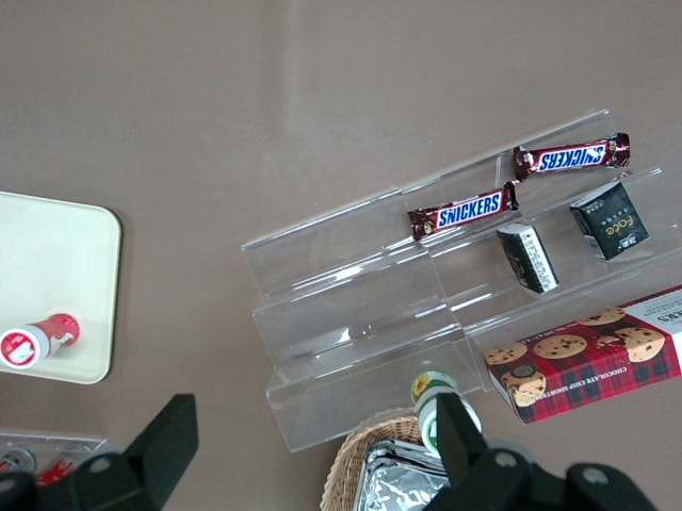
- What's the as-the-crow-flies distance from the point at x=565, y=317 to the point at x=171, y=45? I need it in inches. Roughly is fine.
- 24 inches
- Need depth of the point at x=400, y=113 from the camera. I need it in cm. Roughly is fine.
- 55 centimeters
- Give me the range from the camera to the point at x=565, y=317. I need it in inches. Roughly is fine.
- 21 inches
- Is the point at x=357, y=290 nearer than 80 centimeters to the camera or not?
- yes
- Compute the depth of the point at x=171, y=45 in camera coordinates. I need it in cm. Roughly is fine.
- 55 centimeters
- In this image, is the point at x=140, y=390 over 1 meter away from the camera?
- no
